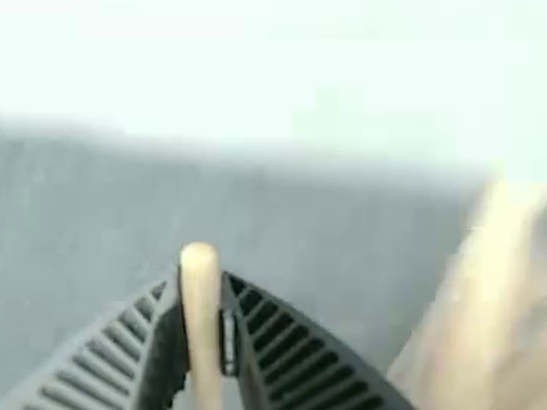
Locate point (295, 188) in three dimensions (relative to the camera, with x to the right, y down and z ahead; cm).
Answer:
(1.6, -1.2, 47.2)

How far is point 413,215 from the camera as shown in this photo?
1.539 ft

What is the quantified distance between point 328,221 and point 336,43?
0.121 metres

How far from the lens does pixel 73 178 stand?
1.511 ft

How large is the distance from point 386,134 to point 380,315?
0.406 feet

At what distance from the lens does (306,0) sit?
37.6cm

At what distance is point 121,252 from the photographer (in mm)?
422

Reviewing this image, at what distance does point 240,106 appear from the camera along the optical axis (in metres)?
0.447

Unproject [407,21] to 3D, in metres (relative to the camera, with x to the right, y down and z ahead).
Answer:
(0.075, -0.103, 0.379)

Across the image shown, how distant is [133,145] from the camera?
489 mm

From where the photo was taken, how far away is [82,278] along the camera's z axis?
406mm

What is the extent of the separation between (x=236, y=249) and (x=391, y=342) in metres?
0.112

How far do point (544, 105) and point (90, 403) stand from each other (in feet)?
1.272

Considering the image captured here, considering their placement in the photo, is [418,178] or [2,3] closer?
[2,3]

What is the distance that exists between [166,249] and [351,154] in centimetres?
14.5

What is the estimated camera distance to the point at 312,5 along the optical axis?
0.377 metres

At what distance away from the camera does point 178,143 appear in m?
0.491

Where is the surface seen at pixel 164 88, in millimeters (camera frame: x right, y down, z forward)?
(-71, -76, 439)

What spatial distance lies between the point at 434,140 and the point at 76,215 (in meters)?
0.243
